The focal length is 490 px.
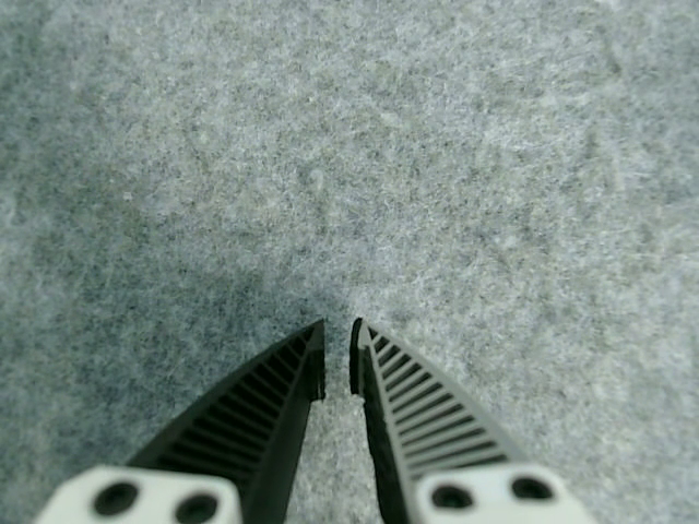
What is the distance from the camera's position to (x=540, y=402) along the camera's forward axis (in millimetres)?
130

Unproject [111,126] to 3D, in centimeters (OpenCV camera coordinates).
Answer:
(-6.5, -3.8, 13.6)

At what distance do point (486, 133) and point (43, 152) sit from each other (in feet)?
0.399

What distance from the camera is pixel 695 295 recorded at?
132 millimetres

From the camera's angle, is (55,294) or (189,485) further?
(55,294)

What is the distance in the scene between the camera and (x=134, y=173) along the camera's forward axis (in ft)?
0.443

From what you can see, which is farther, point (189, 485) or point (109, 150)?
point (109, 150)

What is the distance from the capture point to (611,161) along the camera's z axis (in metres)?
0.134

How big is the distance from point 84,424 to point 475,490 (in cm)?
11.1

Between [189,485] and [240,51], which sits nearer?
[189,485]

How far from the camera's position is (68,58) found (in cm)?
13.8

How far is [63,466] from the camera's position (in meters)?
0.129

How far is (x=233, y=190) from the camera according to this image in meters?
0.134

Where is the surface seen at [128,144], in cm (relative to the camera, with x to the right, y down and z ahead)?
(-6.1, -3.3, 13.6)

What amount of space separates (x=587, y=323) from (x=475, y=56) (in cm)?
7.9

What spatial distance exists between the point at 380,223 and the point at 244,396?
6.2cm

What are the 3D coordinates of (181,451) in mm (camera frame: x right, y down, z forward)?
(-27, 30, 79)

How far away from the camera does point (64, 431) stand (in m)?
0.132

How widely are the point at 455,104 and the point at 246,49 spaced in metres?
0.060

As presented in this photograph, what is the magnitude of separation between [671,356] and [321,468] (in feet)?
0.316

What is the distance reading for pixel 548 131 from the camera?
13.5 centimetres
